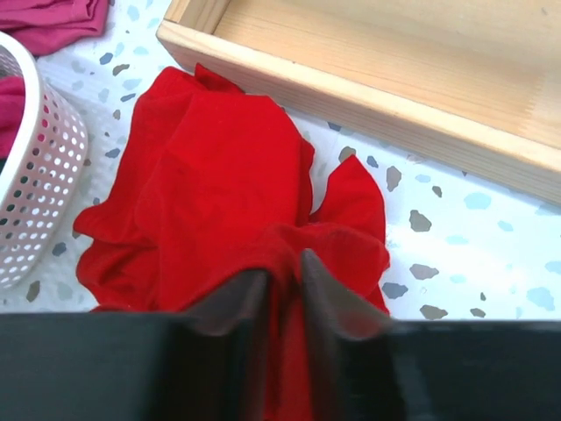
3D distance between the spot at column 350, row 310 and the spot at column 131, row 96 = 336 millimeters
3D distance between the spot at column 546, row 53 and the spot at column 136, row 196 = 358 millimeters
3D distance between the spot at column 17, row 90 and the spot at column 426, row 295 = 388 millimeters
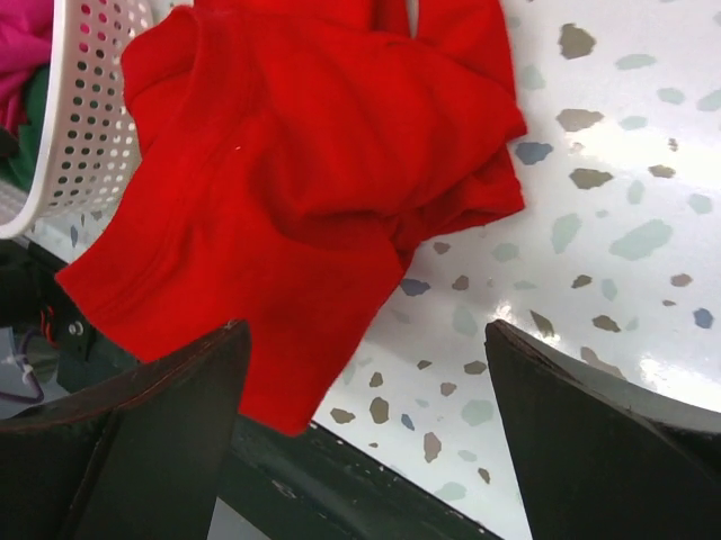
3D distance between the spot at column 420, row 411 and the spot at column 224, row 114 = 207 millimeters
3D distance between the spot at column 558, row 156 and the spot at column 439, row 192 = 71 millimeters
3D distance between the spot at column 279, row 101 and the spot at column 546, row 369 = 146 millimeters
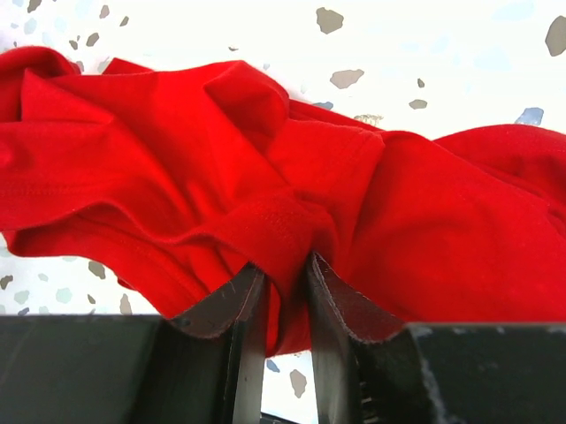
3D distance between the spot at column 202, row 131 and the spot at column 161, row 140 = 27 millimeters
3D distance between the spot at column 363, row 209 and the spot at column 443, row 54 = 105 millimeters
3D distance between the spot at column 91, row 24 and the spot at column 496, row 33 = 287 millimeters
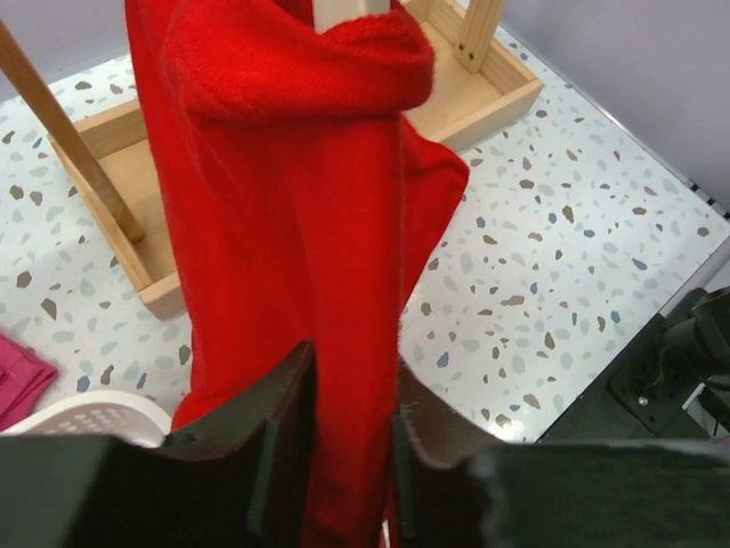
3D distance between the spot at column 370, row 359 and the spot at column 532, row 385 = 435 millimeters
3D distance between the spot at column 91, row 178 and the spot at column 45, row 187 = 178 millimeters
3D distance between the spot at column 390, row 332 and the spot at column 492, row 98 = 632 millimeters
